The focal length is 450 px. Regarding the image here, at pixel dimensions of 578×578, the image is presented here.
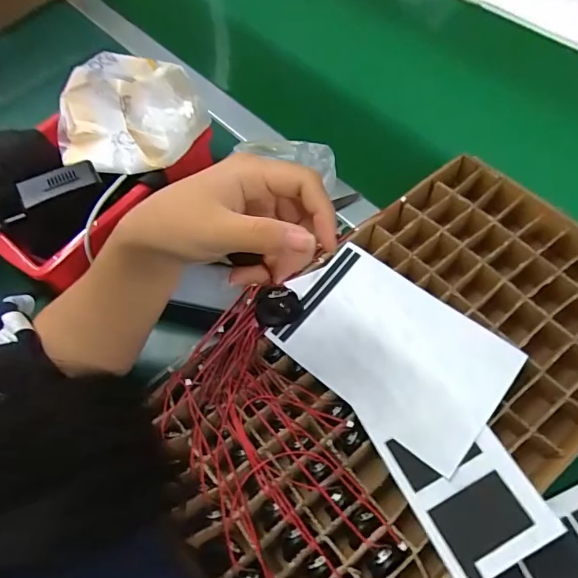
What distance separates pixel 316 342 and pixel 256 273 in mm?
145

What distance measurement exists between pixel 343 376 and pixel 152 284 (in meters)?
0.173

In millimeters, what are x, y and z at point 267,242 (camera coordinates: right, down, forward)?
(-11, -23, 221)

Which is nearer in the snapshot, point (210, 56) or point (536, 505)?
point (536, 505)

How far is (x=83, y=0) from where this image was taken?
2.494ft

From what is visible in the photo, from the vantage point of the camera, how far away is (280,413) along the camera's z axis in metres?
0.360

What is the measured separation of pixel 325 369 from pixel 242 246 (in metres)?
0.181

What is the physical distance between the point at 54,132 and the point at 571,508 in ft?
2.024

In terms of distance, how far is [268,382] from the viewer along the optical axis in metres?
0.374

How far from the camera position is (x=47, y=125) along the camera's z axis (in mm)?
499

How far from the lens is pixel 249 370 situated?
14.80 inches

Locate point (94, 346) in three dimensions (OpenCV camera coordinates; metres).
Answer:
(-0.145, 0.042, 0.332)

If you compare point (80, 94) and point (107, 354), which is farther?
point (80, 94)

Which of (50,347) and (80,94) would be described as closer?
(50,347)

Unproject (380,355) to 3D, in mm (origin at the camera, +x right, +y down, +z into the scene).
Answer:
(78, 57, 381)

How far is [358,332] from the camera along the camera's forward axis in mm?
394

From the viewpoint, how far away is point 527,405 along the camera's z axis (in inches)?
14.97

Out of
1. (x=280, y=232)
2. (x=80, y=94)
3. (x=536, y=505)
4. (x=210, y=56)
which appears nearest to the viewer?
(x=280, y=232)

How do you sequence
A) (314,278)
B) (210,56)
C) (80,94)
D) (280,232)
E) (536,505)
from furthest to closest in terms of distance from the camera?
(210,56)
(80,94)
(314,278)
(536,505)
(280,232)

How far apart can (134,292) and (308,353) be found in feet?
0.504

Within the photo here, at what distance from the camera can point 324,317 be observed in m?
0.400

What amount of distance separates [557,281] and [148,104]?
0.415 m

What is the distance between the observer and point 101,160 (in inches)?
19.67
